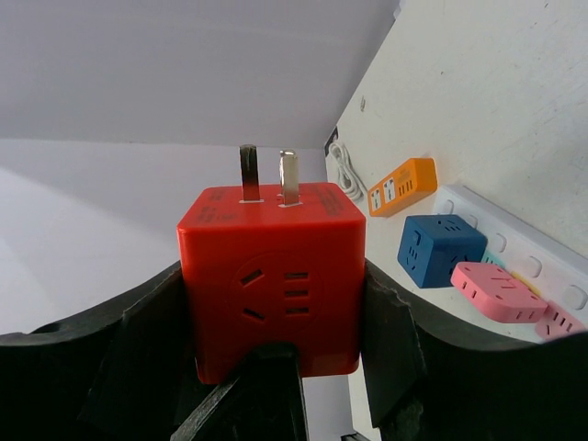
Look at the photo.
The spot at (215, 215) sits 4.6 in from the camera.
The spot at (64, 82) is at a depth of 27.7 in.
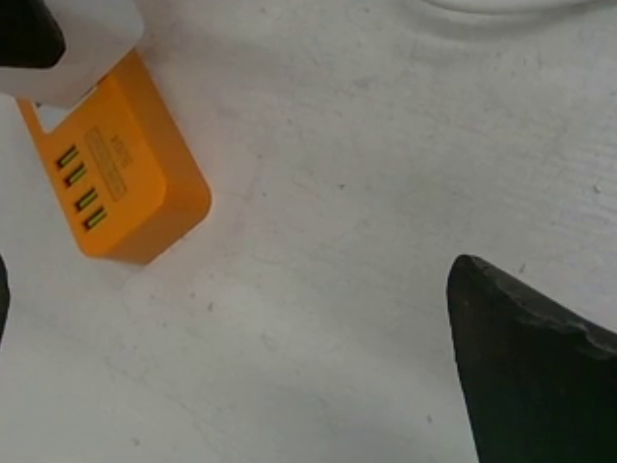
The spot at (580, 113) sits 9.8 in from the camera.
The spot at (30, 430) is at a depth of 13.5 in.
